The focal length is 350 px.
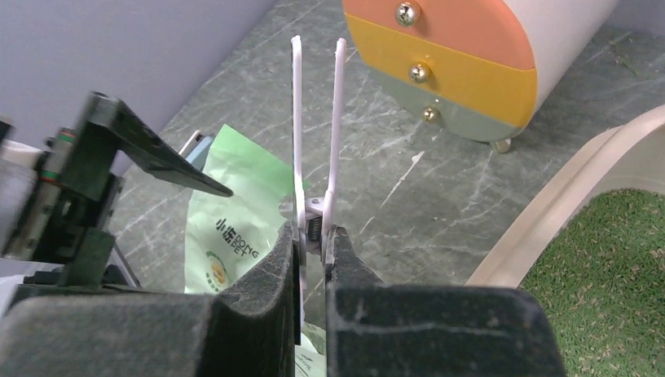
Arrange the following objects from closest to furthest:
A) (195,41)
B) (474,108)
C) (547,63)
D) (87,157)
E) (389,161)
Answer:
(87,157) < (547,63) < (474,108) < (389,161) < (195,41)

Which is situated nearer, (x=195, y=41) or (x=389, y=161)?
(x=389, y=161)

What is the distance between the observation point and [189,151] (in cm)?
64.8

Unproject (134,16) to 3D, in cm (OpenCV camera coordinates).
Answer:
(-35.2, -30.4, 62.6)

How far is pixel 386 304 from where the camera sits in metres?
0.03

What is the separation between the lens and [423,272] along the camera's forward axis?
0.42 meters

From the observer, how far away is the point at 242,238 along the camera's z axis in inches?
13.01

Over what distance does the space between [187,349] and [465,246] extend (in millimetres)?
422

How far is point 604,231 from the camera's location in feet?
1.17

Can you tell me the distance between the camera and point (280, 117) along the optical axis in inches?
24.47

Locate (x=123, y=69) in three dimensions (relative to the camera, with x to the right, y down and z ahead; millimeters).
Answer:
(-388, -220, 654)

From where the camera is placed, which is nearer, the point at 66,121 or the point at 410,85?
the point at 410,85

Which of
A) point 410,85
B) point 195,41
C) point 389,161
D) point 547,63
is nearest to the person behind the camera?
point 547,63

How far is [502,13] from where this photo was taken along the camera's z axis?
25.7 cm

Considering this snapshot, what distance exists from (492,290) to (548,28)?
0.31 meters

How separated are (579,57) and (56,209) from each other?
1.899 feet

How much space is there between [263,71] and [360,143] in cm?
28.8

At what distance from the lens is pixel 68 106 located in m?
0.62

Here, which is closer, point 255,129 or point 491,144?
point 491,144

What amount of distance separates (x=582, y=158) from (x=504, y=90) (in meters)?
0.10

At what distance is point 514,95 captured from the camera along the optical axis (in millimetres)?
314

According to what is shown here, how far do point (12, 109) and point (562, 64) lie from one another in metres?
0.77

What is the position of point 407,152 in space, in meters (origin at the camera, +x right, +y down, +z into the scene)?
(0.106, -0.051, 0.496)
